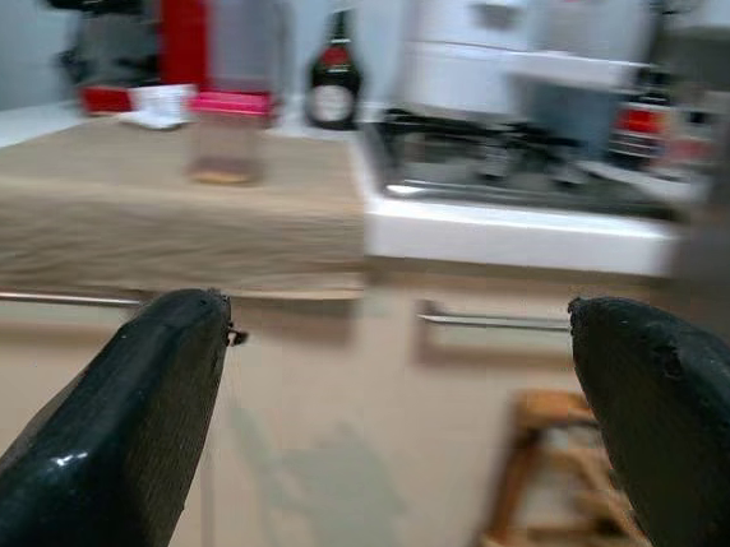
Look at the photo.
**Could you tell me how far apart the surface at x=31, y=152 and the surface at x=688, y=18 really are, in inches? Just the number.**
37.2

**Measure the straight-line distance from the surface at x=305, y=358 to the surface at x=349, y=389. (Unit: inches) Just the number.**
2.0

**Tell me the distance from the viewpoint to the surface at x=95, y=246. (Unit: inches) Just the number.**
15.4

**Compare the depth of the surface at x=688, y=18 and the surface at x=349, y=389; which is closer to the camera?**
surface at x=349, y=389

**Depth check: is the surface at x=617, y=399 in front of the surface at x=518, y=245 from the camera's point of view? Yes or no?**
Yes.

**The surface at x=617, y=399 and the surface at x=95, y=246: distance, in inches? Just the number.**
15.6

